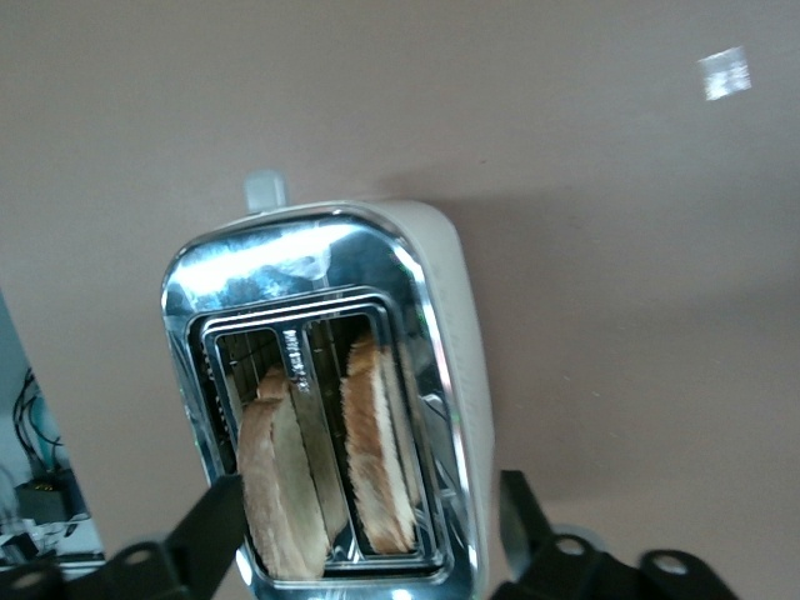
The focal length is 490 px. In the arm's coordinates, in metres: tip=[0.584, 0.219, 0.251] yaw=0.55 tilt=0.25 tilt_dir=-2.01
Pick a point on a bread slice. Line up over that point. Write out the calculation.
Bread slice: pixel (370, 394)
Spot straight below the gripper: (417, 393)
Offset right in the image ~ -0.019 m
Offset up in the image ~ 0.006 m
Image right, in the arm's axes = (cos(yaw), sin(yaw)) = (cos(0.55), sin(0.55)) = (0.853, 0.523)
Image up, in the arm's axes = (-sin(yaw), cos(yaw)) = (-0.523, 0.853)
Move = offset right * image right + offset up * image up = -0.019 * (0.853, 0.523) + 0.006 * (-0.523, 0.853) = (-0.019, -0.005) m
Goal = tip + move = (0.584, 0.219) + (-0.019, -0.005) = (0.565, 0.214) m
Distance to move = sqrt((-0.019)**2 + (-0.005)**2) = 0.01965 m
Already lined up (within 0.02 m)? 0.01965 < 0.02, so yes
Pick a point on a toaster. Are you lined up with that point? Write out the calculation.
Toaster: pixel (279, 290)
Spot straight below the gripper: (417, 393)
Offset right in the image ~ -0.068 m
Offset up in the image ~ 0.052 m
Image right, in the arm's axes = (cos(yaw), sin(yaw)) = (cos(0.55), sin(0.55)) = (0.853, 0.523)
Image up, in the arm's axes = (-sin(yaw), cos(yaw)) = (-0.523, 0.853)
Move = offset right * image right + offset up * image up = -0.068 * (0.853, 0.523) + 0.052 * (-0.523, 0.853) = (-0.085, 0.009) m
Goal = tip + move = (0.584, 0.219) + (-0.085, 0.009) = (0.499, 0.228) m
Distance to move = sqrt((-0.085)**2 + 0.009**2) = 0.085 m
Lined up (within 0.02 m)? 0.085 >= 0.02, so no
